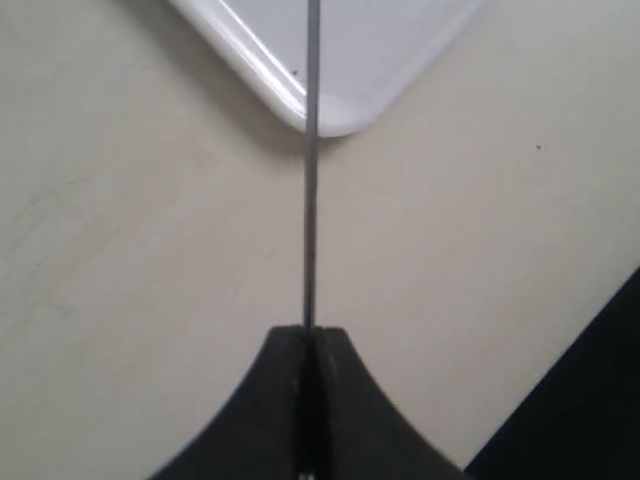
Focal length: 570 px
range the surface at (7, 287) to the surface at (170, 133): 0.086 m
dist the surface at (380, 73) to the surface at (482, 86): 0.052 m
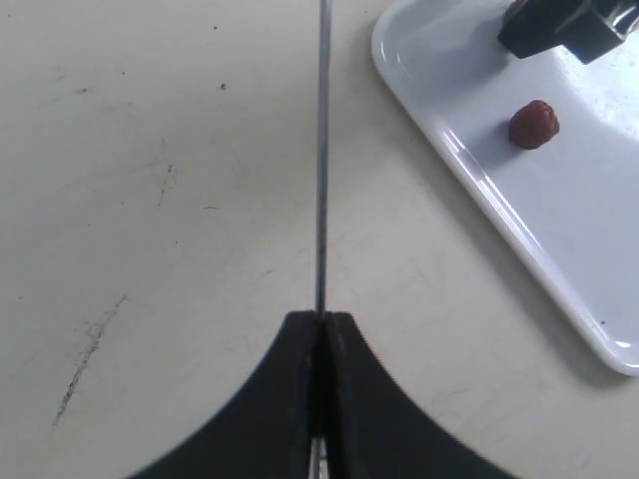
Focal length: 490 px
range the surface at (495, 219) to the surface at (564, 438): 0.129 m
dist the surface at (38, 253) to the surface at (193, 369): 0.095 m
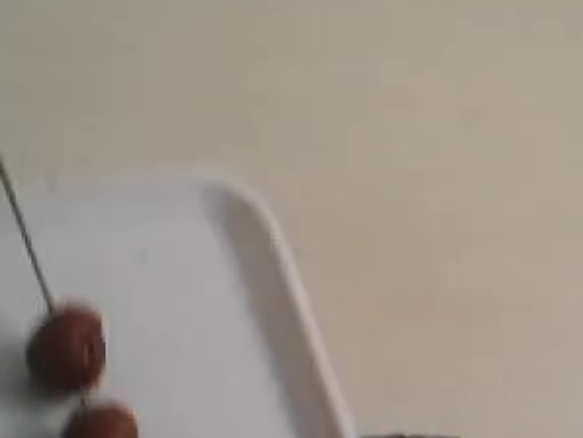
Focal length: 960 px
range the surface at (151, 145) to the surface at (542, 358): 0.196 m
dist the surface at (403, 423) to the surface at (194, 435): 0.086 m
